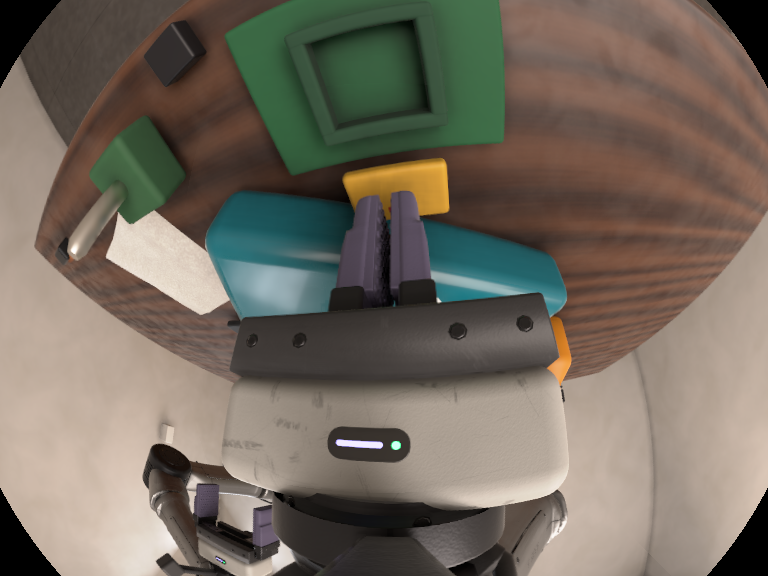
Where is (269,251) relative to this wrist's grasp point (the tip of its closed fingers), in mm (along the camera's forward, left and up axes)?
(11, 69, -12)

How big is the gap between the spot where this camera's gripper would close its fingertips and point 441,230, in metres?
0.058

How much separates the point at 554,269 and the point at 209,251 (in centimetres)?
25.6

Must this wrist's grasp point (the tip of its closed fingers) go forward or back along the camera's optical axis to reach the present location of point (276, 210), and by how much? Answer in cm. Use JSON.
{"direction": "forward", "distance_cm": 2.1}

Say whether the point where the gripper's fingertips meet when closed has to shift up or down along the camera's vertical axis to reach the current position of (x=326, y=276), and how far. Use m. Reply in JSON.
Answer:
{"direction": "down", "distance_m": 0.026}

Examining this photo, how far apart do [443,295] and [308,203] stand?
10.6 cm

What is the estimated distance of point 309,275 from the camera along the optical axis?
150 mm

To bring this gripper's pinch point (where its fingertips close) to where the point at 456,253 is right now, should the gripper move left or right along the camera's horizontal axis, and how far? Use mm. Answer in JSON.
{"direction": "right", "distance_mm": 43}

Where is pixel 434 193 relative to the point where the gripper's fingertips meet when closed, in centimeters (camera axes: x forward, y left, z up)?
(0.5, -2.3, 1.8)

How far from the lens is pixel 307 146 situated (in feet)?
0.420

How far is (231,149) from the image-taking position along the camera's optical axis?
135mm

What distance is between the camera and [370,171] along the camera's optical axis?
12.5 cm

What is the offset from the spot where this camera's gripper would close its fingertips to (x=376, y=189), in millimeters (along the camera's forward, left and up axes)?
(4, 8, 20)

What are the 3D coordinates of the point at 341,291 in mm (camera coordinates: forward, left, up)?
(83, 14, -1)

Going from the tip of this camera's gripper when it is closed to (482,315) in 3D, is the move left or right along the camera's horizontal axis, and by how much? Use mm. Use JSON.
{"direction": "right", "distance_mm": 21}

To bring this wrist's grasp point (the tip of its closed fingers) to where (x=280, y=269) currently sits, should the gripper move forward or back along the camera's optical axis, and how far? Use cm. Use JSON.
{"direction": "forward", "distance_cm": 1.9}

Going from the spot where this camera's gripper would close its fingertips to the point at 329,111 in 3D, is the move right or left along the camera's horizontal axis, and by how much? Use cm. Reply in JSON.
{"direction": "left", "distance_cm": 3.0}

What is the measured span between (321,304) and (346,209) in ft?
0.221

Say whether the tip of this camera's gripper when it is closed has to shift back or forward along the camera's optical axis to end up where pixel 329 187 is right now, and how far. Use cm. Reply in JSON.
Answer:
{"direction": "forward", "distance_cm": 3.9}

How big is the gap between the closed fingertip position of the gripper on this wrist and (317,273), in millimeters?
54
